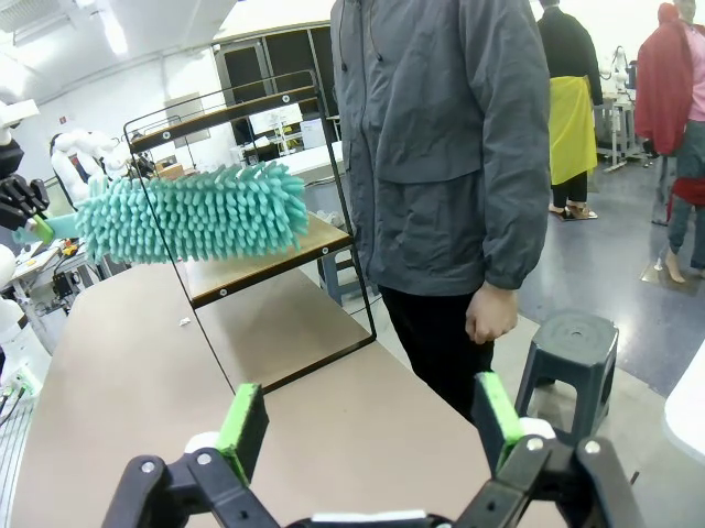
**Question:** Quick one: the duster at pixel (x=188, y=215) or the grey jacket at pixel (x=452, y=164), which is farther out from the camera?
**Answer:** grey jacket

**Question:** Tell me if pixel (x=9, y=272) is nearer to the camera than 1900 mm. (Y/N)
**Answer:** Y

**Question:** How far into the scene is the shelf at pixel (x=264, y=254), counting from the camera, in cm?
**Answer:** 44.0

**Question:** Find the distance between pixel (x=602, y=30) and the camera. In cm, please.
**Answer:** 319.8

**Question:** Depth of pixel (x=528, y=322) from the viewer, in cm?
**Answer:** 176.8

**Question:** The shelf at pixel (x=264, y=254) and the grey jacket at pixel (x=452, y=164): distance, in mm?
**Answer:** 297

